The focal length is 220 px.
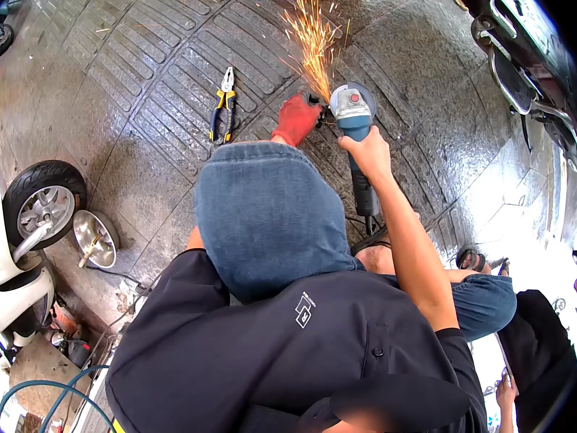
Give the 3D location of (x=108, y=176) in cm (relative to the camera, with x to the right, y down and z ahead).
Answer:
(-60.7, -13.7, 55.9)

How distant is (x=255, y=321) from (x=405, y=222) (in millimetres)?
279

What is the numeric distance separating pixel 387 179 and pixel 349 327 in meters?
0.249

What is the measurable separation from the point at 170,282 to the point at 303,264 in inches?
5.68

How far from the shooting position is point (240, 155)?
6.45 inches

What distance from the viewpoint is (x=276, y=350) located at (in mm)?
160

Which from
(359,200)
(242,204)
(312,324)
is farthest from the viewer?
(359,200)

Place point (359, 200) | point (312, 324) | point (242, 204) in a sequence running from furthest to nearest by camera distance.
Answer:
point (359, 200)
point (312, 324)
point (242, 204)

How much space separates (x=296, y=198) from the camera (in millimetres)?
155

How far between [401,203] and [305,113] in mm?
233

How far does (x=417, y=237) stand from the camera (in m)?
0.309

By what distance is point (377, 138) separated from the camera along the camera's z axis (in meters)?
0.385

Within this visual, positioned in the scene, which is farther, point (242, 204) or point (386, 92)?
point (386, 92)

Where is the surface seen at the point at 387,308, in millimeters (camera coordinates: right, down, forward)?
(130, 117, 249)

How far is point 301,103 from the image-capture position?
0.383 meters

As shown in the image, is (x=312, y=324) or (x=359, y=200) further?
(x=359, y=200)

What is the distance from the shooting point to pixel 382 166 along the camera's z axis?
1.182ft

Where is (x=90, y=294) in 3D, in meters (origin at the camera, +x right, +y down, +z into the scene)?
(-1.047, 0.424, 0.776)

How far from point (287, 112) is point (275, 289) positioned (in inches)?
12.67

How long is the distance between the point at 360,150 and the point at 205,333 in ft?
1.229

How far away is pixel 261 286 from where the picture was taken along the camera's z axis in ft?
0.695

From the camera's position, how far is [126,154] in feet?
1.750

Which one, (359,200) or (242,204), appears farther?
(359,200)
